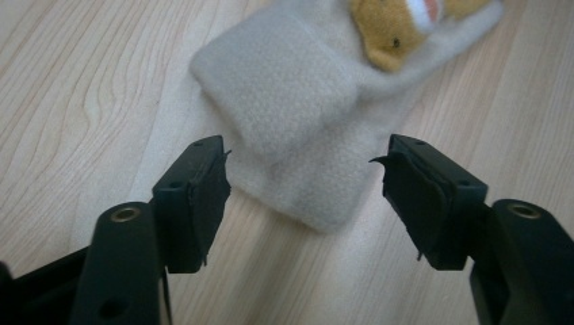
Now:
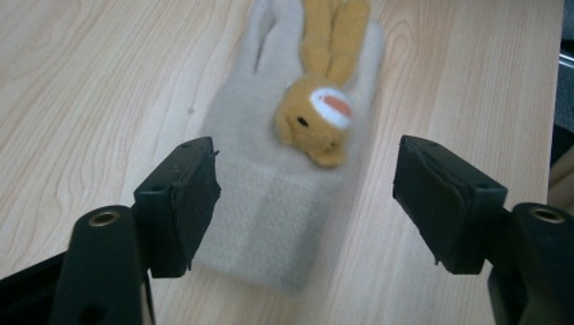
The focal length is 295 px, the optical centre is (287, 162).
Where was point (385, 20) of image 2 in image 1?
out of view
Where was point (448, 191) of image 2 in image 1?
on the gripper
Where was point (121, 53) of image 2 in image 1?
out of view
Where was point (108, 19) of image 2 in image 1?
out of view
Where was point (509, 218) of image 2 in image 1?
on the gripper
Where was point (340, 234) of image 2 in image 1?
hidden
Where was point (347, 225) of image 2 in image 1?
hidden
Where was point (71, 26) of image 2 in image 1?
out of view
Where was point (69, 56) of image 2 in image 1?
out of view
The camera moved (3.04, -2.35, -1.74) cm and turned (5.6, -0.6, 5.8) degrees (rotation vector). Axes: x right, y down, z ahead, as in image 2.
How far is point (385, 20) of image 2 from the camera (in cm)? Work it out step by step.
Same point in image 1: out of view, so can't triangulate
Depth ~ 22.4 cm
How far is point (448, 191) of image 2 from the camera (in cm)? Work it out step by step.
Same point in image 1: it moves with the camera, so can't triangulate
Depth ~ 7.6 cm
